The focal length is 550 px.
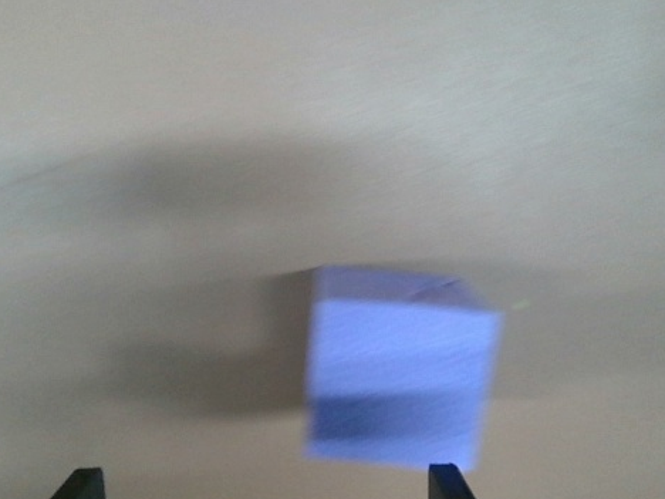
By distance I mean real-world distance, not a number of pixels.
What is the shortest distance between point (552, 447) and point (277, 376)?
0.131 meters

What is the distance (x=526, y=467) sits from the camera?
257 millimetres

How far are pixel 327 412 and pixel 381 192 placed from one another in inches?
3.78

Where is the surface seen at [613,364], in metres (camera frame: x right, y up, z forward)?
(0.125, -0.051, 0.248)

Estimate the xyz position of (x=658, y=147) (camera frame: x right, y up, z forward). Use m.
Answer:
(0.133, 0.042, 0.232)

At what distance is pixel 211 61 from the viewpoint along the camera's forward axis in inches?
8.97

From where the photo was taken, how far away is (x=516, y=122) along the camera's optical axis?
0.757ft

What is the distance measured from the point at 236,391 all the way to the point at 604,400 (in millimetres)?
168

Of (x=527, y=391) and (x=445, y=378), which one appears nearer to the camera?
(x=445, y=378)

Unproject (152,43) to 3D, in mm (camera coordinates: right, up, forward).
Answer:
(-74, 85, 227)

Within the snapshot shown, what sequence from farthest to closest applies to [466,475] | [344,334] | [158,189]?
[466,475] > [158,189] > [344,334]

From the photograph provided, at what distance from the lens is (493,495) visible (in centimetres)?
26.0

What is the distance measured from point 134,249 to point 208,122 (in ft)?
0.214

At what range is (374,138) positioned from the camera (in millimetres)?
232

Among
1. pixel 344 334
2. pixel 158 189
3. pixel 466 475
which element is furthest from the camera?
pixel 466 475

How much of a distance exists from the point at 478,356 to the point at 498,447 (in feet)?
0.312

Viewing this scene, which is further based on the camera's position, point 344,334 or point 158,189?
point 158,189

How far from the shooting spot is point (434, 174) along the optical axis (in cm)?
23.5

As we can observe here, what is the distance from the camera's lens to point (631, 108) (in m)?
0.229

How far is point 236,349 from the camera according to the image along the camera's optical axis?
24.9cm

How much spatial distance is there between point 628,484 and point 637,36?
0.648 ft

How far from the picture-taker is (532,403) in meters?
0.252
